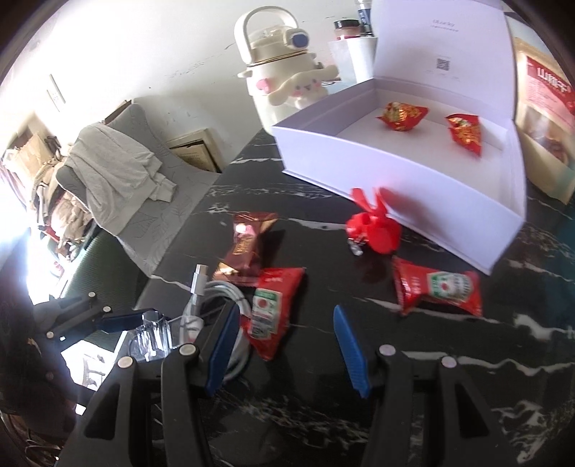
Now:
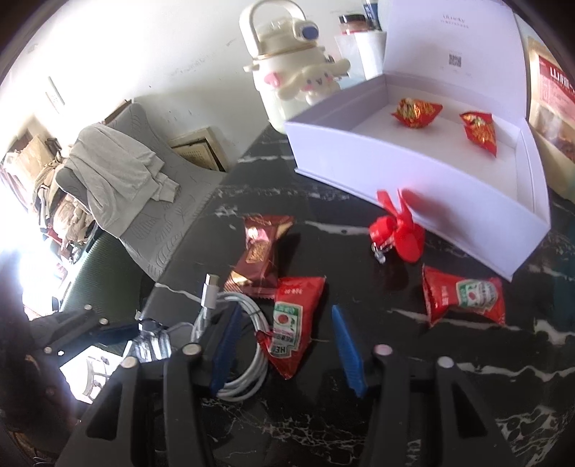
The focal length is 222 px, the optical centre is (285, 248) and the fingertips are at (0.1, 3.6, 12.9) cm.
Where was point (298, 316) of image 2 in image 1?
[276, 301]
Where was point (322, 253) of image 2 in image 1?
[303, 247]
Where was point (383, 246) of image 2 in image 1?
[359, 240]
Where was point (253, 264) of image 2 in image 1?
[240, 255]
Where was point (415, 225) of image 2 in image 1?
[389, 221]
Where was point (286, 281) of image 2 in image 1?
[269, 271]
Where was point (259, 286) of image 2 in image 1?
[244, 275]
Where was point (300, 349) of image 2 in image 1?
[279, 332]
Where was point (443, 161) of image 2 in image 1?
[421, 162]
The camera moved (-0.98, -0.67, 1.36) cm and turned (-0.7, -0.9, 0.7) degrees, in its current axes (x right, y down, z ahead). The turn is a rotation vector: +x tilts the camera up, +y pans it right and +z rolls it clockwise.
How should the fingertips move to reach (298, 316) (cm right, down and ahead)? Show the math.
Same point in image 1: (276, 301)
Lens distortion: small
Corrected for the turn = (276, 301) rotated by (0.7, 0.9, -0.7) degrees = (280, 298)
Parallax in x = 280 - 298 = -18 px
Pixels from centre = 280 - 285 = -5 px
Depth = (focal length * move right - pixels from centre * move ahead) / parallax = (222 * (-0.98) - (-5) * 1.36) / (-18) = (-217.56 - (-6.8)) / (-18) = -210.76 / (-18) = 11.7 cm
Right of the camera = (x - centre x) * depth / focal length = (298 - 285) * 11.7 / 222 = 0.7 cm
Down from the camera = (y - centre y) * depth / focal length = (316 - 248) * 11.7 / 222 = 3.6 cm
From the fingertips = (right, down, depth) - fingertips = (0.7, 3.6, 11.7) - (0.1, 3.6, 12.9) = (0.6, 0.0, -1.2) cm
Would the fingertips close on that exact spot? yes
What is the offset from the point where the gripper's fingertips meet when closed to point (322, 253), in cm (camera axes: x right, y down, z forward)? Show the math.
Same point in image 1: (303, 247)
Lens distortion: small
Corrected for the turn = (303, 247) rotated by (0.7, 0.9, -0.7) degrees = (306, 244)
Parallax in x = 306 - 322 = -16 px
Pixels from centre = 306 - 285 = 21 px
Depth = (focal length * move right - pixels from centre * move ahead) / parallax = (222 * (-0.98) - 21 * 1.36) / (-16) = (-217.56 - 28.56) / (-16) = -246.12 / (-16) = 15.4 cm
Right of the camera = (x - centre x) * depth / focal length = (322 - 285) * 15.4 / 222 = 2.6 cm
Down from the camera = (y - centre y) * depth / focal length = (253 - 248) * 15.4 / 222 = 0.3 cm
From the fingertips = (right, down, depth) - fingertips = (2.6, 0.3, 15.4) - (0.1, 3.6, 12.9) = (2.5, -3.3, 2.5) cm
Would the fingertips close on that exact spot? no
